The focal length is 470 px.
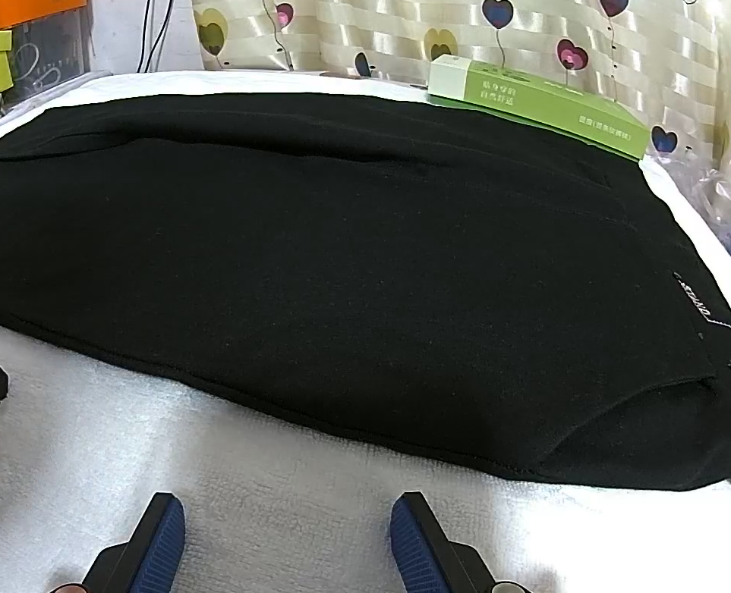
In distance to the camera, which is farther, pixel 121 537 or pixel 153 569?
pixel 121 537

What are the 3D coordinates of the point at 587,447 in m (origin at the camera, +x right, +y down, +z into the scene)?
(0.072, 0.043, 0.131)

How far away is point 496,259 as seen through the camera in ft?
0.668

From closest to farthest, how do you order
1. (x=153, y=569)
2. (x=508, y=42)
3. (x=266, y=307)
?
(x=153, y=569)
(x=266, y=307)
(x=508, y=42)

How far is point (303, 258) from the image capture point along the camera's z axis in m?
0.190

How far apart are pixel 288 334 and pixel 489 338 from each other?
0.230 ft

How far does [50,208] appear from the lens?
0.221 meters

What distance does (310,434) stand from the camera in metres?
0.133

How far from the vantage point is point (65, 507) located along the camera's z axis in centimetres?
10.1

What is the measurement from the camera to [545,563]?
0.108 meters

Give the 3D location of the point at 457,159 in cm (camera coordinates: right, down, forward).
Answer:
(5.9, -8.7, 28.3)

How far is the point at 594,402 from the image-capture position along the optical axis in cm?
14.2

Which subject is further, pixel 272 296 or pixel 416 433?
pixel 272 296

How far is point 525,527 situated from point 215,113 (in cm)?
31.4

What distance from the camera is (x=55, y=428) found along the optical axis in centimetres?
12.0

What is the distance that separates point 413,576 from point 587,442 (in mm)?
75

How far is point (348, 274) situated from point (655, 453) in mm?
133
